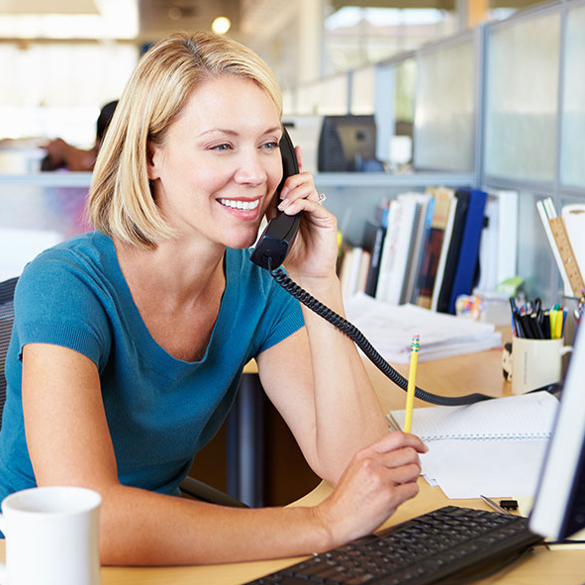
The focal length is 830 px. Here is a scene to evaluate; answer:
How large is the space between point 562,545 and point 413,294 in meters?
1.34

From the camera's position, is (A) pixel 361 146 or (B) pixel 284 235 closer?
(B) pixel 284 235

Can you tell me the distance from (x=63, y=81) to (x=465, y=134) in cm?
1439

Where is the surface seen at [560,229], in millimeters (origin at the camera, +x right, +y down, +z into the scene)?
(506, -119, 1560)

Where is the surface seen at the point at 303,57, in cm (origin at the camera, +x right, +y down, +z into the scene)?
(13, -275, 968)

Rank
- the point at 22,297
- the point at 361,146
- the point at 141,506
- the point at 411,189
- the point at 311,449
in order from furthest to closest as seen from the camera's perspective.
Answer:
the point at 361,146 → the point at 411,189 → the point at 311,449 → the point at 22,297 → the point at 141,506

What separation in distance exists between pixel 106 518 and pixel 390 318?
1176 mm

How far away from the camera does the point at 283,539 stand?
0.79m

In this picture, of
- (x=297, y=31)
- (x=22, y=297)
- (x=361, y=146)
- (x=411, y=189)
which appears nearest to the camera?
(x=22, y=297)

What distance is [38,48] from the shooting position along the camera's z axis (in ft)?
51.4

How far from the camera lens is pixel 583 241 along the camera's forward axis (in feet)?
5.04

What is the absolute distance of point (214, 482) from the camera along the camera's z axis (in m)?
2.20

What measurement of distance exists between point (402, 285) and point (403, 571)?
1447mm

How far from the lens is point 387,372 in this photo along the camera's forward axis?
129 centimetres

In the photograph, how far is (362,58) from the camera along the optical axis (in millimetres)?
8091

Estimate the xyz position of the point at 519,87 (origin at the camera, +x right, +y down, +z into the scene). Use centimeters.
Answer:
(56, -51, 205)

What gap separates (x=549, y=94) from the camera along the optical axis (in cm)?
188

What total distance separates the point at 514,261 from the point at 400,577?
1493 millimetres

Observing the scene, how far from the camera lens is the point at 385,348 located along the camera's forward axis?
1620mm

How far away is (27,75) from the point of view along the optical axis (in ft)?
50.4

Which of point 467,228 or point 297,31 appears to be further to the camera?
point 297,31

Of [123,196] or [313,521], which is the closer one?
[313,521]

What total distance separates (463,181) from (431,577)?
176 centimetres
